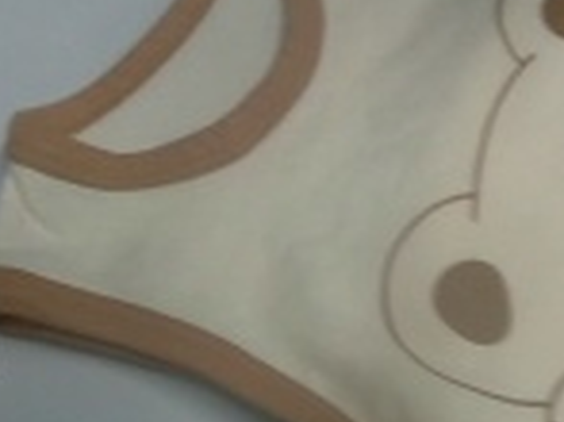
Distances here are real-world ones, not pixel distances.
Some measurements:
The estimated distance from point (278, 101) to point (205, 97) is 2.2 cm.
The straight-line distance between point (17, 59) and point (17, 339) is 9.2 cm.
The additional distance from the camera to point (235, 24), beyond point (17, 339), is 5.5 cm.
